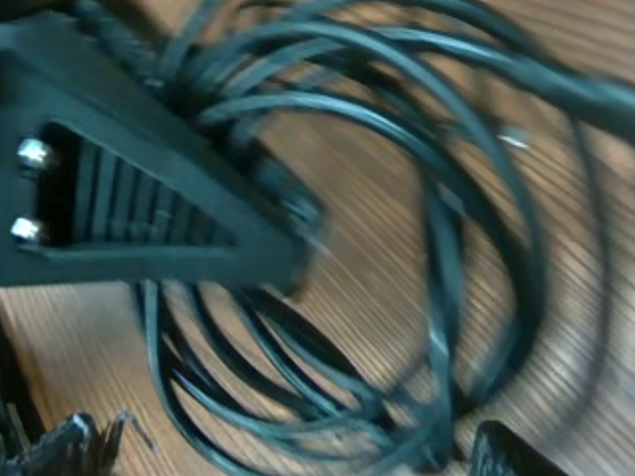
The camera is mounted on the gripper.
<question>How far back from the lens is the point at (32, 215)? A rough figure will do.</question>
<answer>15 cm.</answer>
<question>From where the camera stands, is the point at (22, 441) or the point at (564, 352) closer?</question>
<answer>The point at (564, 352).</answer>
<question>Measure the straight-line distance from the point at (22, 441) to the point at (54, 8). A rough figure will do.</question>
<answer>38 cm.</answer>
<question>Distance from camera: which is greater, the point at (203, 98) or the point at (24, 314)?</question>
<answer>The point at (24, 314).</answer>
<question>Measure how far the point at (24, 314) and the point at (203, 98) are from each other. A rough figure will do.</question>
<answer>43 cm.</answer>
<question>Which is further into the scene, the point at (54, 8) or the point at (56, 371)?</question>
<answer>The point at (56, 371).</answer>
